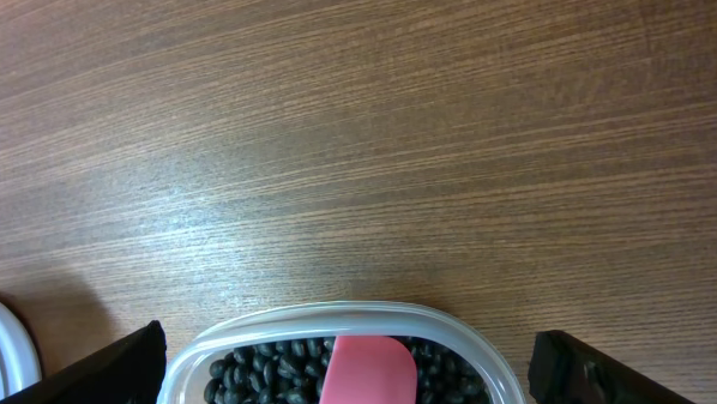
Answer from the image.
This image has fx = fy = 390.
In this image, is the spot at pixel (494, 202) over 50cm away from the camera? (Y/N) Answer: N
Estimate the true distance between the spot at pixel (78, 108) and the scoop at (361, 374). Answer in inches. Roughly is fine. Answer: It's about 12in.
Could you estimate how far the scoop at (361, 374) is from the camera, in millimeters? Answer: Depth: 149mm.
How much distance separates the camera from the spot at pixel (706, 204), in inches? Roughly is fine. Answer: 7in or so.
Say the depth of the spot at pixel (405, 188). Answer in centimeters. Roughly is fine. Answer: I'd say 22cm.
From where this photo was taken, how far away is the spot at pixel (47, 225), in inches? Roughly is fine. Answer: Its depth is about 12in.
